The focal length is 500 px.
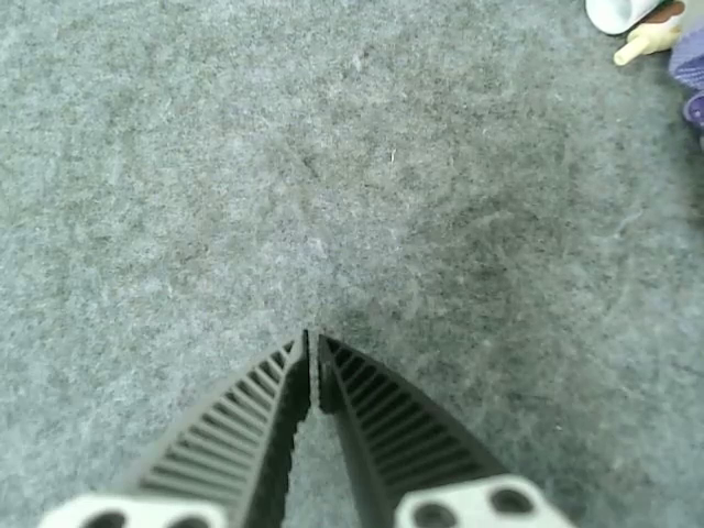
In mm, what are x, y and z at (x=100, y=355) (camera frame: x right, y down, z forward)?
(-77, 28, 153)

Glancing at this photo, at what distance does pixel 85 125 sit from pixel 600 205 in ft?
0.582

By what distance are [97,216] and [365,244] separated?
90mm

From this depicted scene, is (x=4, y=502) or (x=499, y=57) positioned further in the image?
(x=499, y=57)

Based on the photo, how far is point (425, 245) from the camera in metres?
0.159

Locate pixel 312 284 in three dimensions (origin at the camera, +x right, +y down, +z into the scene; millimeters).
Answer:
(-12, 6, 157)

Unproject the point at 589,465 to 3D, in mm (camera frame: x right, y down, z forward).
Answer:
(67, 57, 141)

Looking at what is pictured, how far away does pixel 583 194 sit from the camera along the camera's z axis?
16.3 centimetres

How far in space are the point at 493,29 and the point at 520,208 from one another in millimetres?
70

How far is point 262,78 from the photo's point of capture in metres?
0.179

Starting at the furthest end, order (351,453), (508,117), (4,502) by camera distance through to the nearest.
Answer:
(508,117)
(4,502)
(351,453)

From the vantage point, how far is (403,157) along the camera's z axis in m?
0.168

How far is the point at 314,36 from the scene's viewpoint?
7.20 inches

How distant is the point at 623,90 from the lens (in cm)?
17.3

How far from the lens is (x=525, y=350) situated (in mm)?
150

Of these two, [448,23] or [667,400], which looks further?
[448,23]

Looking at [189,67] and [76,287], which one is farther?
[189,67]

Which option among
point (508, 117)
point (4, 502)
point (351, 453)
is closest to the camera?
point (351, 453)

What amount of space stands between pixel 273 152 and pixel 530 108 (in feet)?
0.295

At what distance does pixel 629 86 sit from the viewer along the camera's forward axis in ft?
0.569

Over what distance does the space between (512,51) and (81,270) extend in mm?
165

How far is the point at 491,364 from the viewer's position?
149 millimetres
